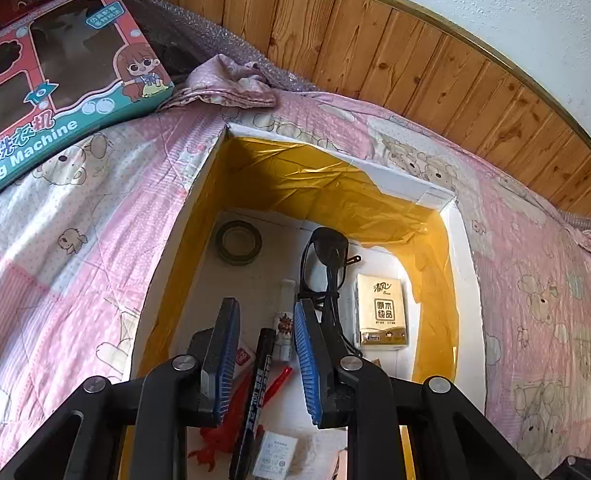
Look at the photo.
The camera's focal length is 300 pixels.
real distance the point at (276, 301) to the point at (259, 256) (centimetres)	5.0
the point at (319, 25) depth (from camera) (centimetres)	39.2
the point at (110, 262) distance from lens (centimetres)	25.6
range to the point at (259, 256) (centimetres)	30.0
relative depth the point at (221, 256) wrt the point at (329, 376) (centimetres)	21.0
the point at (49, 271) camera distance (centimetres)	22.5
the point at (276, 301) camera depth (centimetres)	28.1
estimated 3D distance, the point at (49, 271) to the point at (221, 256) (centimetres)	18.9
